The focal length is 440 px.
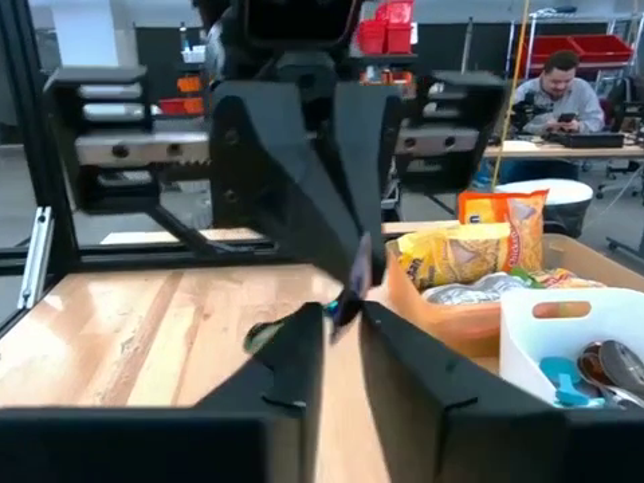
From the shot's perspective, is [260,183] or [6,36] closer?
[260,183]

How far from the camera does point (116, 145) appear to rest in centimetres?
15.7

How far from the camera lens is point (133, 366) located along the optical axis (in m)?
0.440

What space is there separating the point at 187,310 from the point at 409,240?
0.292 m

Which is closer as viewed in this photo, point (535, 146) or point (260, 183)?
point (260, 183)

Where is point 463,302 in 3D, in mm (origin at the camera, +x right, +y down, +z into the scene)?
(144, 62, 453)

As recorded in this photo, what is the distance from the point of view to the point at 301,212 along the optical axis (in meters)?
0.142

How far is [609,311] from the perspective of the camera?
1.407ft

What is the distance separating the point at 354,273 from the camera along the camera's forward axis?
11.7 cm

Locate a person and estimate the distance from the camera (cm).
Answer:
(564, 83), 249.8 cm

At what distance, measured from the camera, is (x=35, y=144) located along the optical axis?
58.6cm

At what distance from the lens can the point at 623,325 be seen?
0.426 meters

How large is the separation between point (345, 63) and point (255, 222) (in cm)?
8.4

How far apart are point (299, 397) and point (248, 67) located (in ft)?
0.529

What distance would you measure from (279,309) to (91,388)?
23.2 cm

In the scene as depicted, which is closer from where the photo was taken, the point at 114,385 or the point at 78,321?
the point at 114,385

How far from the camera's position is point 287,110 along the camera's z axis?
0.154 meters

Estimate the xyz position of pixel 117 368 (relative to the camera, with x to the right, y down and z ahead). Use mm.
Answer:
(-213, 131, 437)
